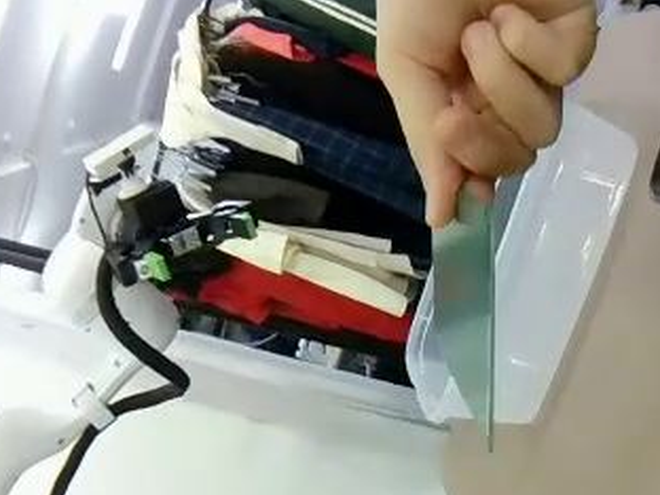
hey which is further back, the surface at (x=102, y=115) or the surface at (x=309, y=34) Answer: the surface at (x=102, y=115)
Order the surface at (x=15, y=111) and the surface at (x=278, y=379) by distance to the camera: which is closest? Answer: the surface at (x=278, y=379)
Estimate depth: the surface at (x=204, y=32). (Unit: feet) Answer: 6.3 ft
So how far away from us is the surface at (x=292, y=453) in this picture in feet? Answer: 6.3 ft
